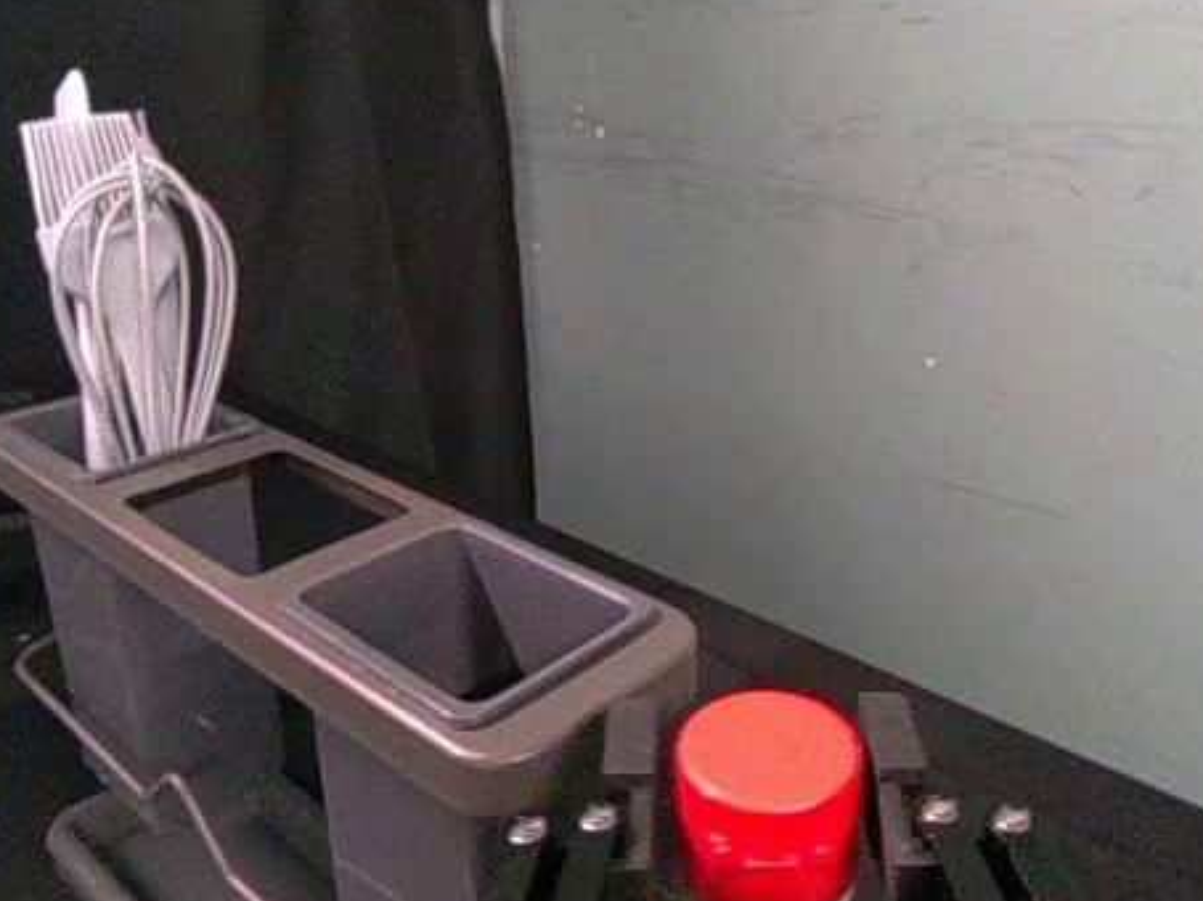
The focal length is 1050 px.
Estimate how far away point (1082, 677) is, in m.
0.73
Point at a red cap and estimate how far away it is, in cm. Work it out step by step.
Location: (769, 761)
Opposite edges: (677, 808), (859, 808)
Size in the image = 859 - 677 = 182 px
Physical size: about 2.5 cm
Distance from the camera = focal length * physical size / size in the image = 1050 * 2.5 / 182 = 14.4 cm
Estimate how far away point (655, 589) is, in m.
0.54
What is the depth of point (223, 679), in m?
0.31
